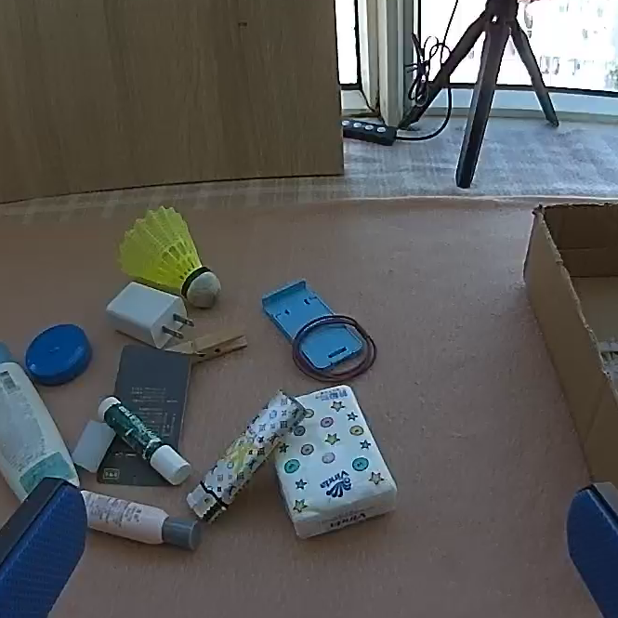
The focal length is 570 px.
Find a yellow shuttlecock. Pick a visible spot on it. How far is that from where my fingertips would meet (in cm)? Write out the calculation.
Where the fingertips would meet: pixel (329, 475), depth ≈ 12.9 cm
Yellow shuttlecock: pixel (159, 255), depth ≈ 40.1 cm
Ahead = object depth - fingertip depth = 40.1 - 12.9 = 27.2 cm
Right of the fingertips ≈ -12.1 cm
Down from the fingertips ≈ -8.2 cm
Straight-line distance = sqrt(ahead^2 + right^2 + down^2) = sqrt(27.2^2 + (-12.1)^2 + (-8.2)^2) = 30.9 cm
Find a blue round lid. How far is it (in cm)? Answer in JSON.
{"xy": [60, 350], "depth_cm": 37.1}
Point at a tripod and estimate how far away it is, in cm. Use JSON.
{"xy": [499, 19], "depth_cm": 46.3}
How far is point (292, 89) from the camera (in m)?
0.49
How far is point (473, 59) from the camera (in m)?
0.60
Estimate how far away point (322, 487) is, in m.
0.27
